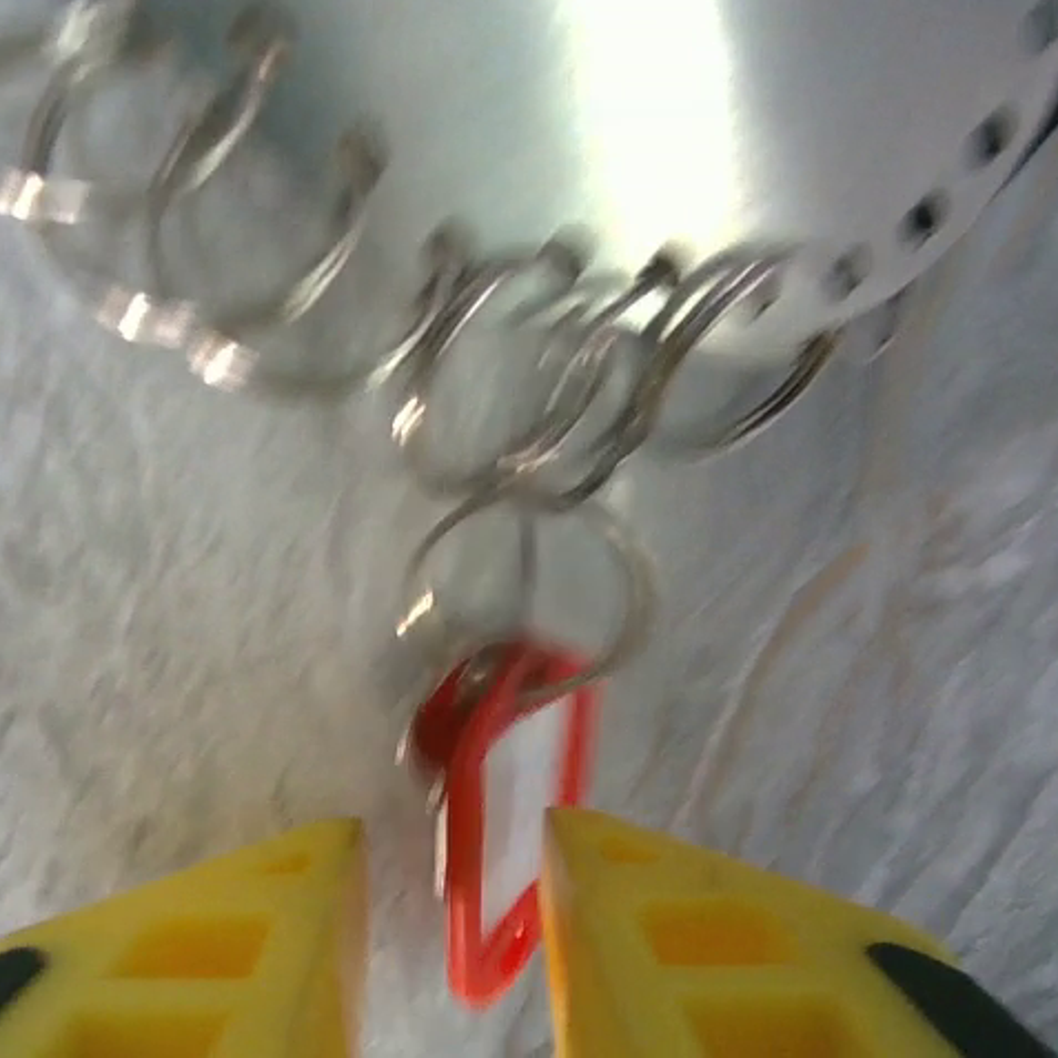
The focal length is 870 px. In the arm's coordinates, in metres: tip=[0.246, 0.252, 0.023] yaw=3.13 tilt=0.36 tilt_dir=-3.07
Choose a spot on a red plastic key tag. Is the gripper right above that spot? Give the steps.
Red plastic key tag: at (511, 837)
Spot straight below the gripper: (445, 834)
Gap right in the image ≈ 0.010 m
Gap up in the image ≈ -0.008 m
Image right, in the arm's axes = (cos(yaw), sin(yaw)) = (cos(3.13), sin(3.13)) = (-1.000, 0.012)
Image up, in the arm's axes = (-sin(yaw), cos(yaw)) = (-0.012, -1.000)
Move = gap right × image right + gap up × image up = 0.010 × (-1.000, 0.012) + (-0.008) × (-0.012, -1.000) = (-0.010, 0.008) m
Target = tip + move = (0.246, 0.252) + (-0.010, 0.008) = (0.236, 0.260) m
Distance to move = √((-0.010)² + 0.008²) = 0.013 m
Lined up (within 0.02 m)? 0.013 < 0.02, so yes
